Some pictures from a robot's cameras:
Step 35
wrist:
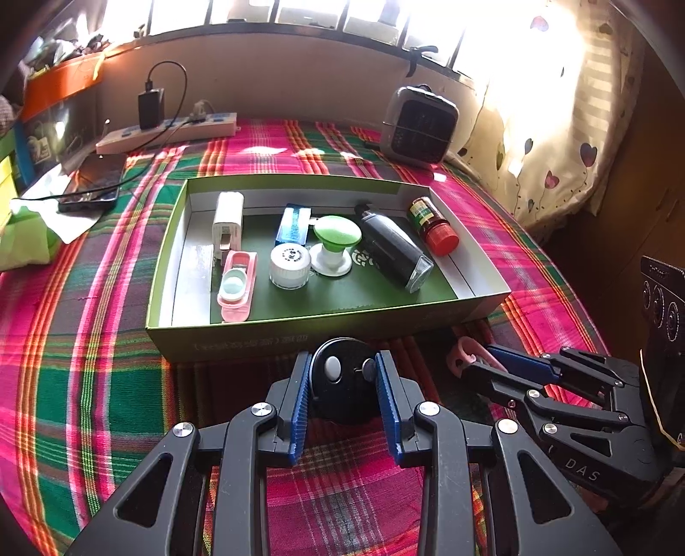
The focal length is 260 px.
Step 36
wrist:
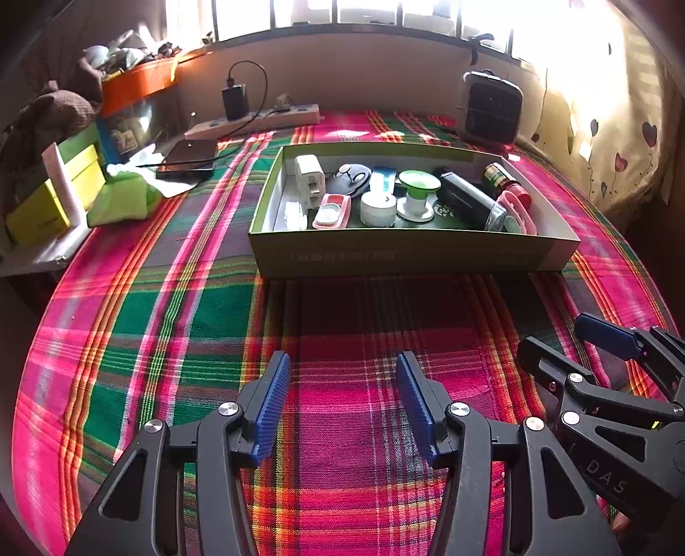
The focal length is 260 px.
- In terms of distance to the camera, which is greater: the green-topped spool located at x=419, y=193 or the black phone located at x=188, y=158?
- the black phone
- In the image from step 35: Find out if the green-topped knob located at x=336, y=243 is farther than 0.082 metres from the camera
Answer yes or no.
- yes
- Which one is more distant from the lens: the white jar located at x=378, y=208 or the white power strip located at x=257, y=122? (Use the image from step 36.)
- the white power strip
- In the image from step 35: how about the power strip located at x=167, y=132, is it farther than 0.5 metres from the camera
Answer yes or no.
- no
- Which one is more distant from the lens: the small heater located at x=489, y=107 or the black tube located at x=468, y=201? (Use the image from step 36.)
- the small heater
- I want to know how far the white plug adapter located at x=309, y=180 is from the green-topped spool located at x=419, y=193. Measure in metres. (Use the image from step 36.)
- 0.084 metres
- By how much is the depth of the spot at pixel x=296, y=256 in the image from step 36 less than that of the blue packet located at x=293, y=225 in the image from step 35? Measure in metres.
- 0.047 metres
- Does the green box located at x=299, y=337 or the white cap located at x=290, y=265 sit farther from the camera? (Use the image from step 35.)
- the white cap
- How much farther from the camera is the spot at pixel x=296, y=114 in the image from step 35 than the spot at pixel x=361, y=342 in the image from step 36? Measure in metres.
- 0.329 metres
